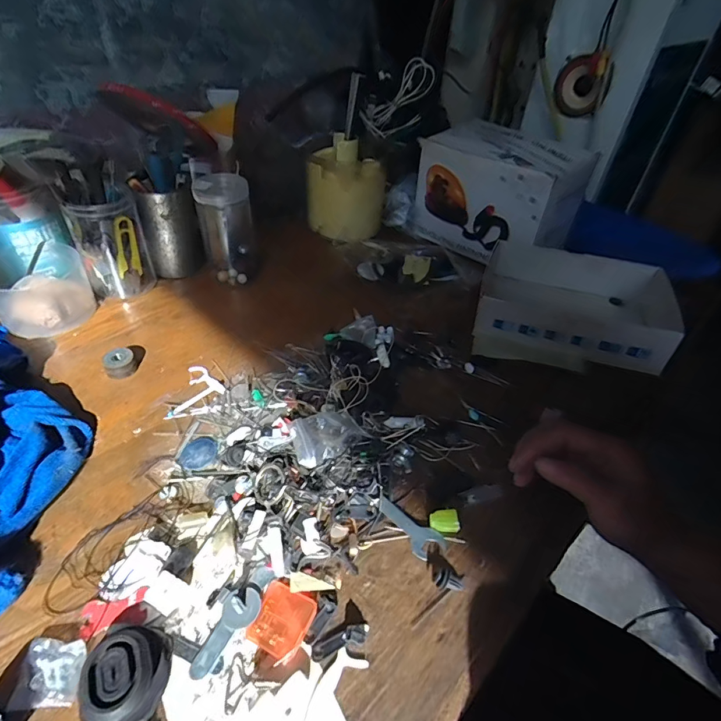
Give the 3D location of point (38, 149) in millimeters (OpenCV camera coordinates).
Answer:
(-316, -207, 412)

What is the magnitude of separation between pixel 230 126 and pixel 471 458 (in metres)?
0.522

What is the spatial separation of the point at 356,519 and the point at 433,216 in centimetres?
48.4

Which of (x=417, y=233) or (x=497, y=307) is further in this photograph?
(x=417, y=233)

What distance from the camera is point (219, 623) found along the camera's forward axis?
0.264 meters

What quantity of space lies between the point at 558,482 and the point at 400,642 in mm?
151

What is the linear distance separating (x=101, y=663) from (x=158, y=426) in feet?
0.606

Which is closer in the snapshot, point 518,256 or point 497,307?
point 497,307

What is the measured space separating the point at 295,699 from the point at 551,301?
21.28 inches

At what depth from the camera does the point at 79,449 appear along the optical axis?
343mm

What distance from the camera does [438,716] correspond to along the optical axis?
235 millimetres

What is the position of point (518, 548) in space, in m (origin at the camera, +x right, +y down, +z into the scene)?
(0.116, 0.138, 0.309)

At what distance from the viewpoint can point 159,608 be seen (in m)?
0.267

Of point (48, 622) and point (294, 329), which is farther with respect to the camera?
point (294, 329)

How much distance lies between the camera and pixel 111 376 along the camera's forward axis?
423mm

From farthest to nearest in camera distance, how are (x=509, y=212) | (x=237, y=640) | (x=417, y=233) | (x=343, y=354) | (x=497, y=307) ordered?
(x=417, y=233) → (x=509, y=212) → (x=497, y=307) → (x=343, y=354) → (x=237, y=640)

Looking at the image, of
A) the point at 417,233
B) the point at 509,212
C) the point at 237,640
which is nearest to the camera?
the point at 237,640

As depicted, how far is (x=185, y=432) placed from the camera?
37.6cm

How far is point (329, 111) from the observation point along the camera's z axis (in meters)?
0.725

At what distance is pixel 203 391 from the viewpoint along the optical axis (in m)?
0.412

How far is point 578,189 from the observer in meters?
0.539

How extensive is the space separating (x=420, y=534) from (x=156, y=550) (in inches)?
7.32

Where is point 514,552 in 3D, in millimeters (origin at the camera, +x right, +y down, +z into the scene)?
(113, 140, 307)
